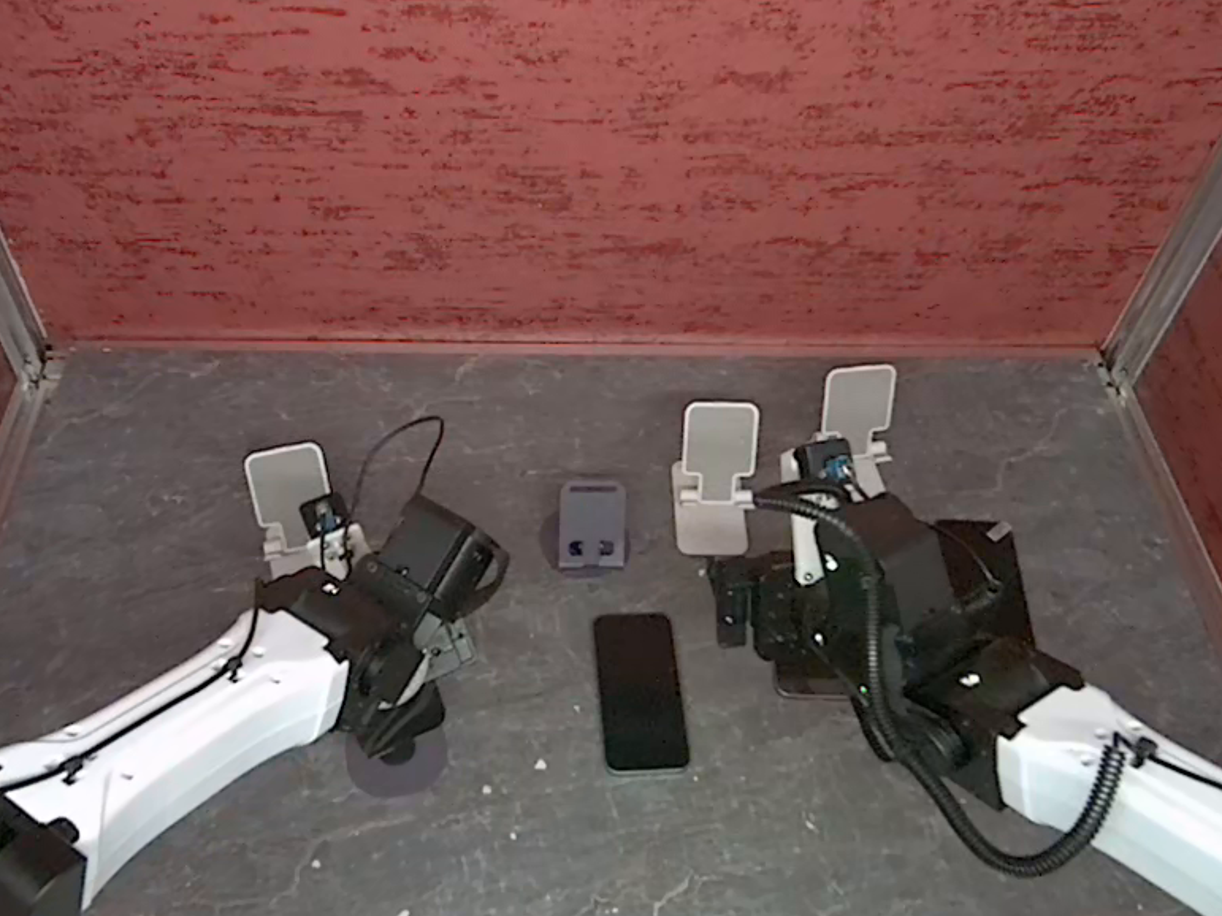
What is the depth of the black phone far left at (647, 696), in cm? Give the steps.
Edges: (647, 625), (647, 767)
Actual size ≈ 12.6 cm
Size in the image = 767 − 625 = 142 px
Focal length ≈ 1150 px
Depth = focal length × actual size / size in the image = 1150 × 12.6 / 142 = 102.0 cm
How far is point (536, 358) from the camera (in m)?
1.236
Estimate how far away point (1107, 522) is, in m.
1.105
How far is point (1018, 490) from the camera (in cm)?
113.1
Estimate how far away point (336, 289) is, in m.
1.209
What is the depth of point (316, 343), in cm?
126.0
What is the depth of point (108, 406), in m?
1.185
